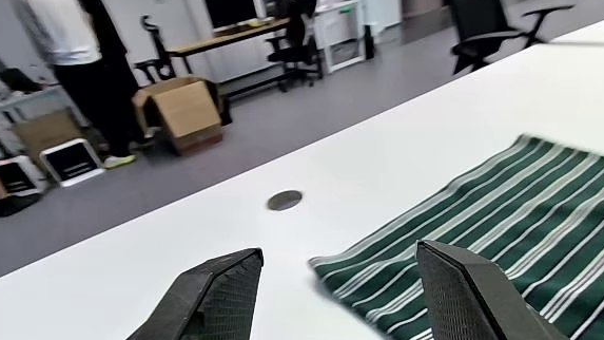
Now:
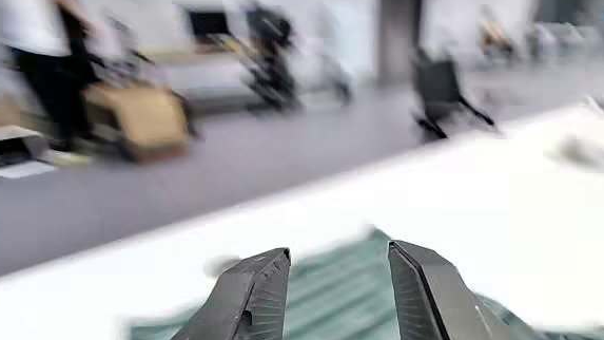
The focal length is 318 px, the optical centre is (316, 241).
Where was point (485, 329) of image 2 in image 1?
on the gripper
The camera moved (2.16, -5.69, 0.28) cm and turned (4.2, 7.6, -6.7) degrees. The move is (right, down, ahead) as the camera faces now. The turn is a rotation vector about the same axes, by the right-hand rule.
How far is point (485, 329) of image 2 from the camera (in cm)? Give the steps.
In image 1: it moves with the camera, so can't triangulate
Estimated depth: about 5.8 cm
